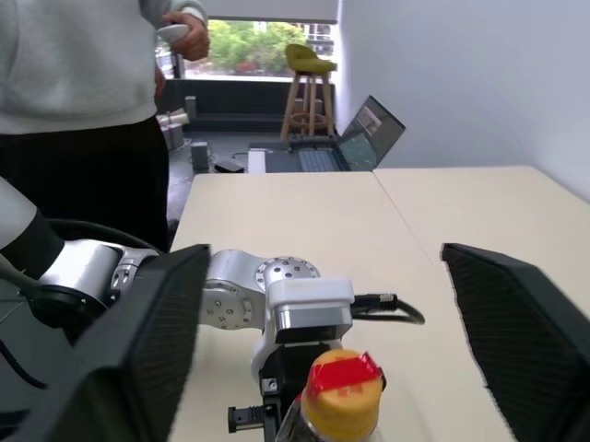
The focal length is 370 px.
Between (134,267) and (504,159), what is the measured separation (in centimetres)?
96.6

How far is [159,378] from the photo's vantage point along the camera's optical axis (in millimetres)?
66

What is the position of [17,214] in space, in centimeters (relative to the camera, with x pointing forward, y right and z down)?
(27.7, -21.1, -0.5)

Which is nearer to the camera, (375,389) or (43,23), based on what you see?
(375,389)

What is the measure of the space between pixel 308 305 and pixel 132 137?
0.69 m

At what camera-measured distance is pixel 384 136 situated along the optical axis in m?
1.01

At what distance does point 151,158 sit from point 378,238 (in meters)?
0.54

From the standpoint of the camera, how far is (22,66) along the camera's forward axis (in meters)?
0.58

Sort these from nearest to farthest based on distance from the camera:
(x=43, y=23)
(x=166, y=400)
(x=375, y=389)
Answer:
(x=166, y=400) → (x=375, y=389) → (x=43, y=23)

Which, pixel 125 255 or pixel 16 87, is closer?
pixel 125 255

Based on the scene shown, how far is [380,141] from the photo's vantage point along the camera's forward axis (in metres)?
1.02

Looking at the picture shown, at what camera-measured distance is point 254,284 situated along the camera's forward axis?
290mm

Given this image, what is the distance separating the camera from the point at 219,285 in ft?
0.93

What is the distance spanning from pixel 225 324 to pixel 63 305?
0.12 meters

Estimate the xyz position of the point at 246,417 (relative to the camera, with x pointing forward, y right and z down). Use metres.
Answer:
(0.236, -0.029, 0.130)

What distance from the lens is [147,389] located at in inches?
2.44

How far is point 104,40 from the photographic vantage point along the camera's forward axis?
2.101 ft
